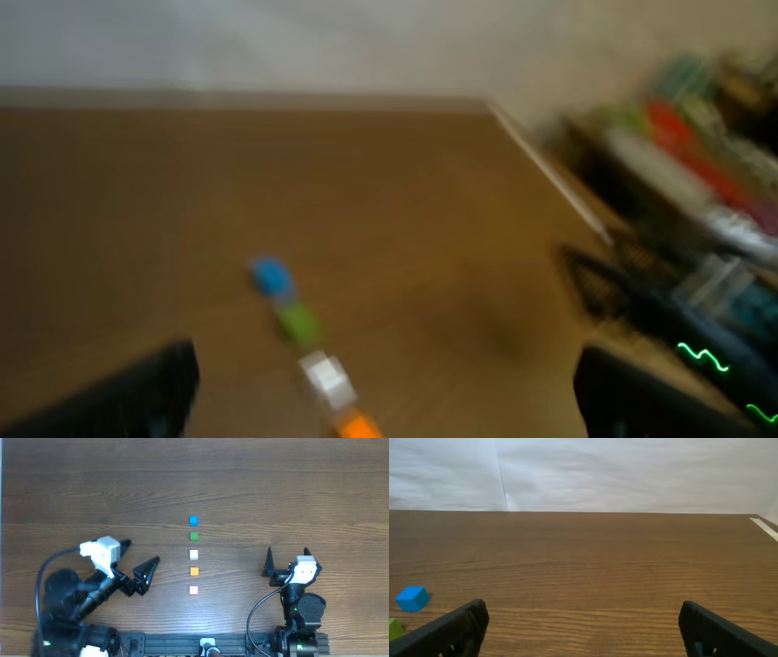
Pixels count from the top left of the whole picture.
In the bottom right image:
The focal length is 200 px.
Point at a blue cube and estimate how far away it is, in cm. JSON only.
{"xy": [413, 598], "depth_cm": 29.3}
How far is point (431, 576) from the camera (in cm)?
37.4
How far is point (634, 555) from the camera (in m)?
0.44
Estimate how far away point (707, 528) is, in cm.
55.6
